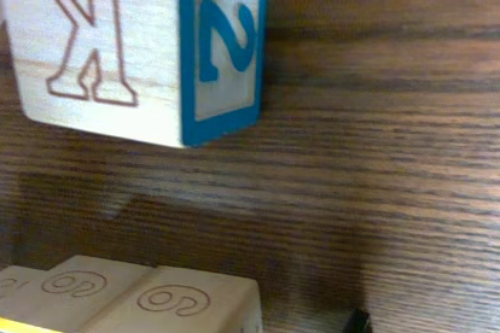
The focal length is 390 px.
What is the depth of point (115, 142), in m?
0.10
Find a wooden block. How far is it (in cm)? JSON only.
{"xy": [140, 68], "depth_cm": 5.5}
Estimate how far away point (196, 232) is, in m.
0.10
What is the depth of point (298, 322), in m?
0.10
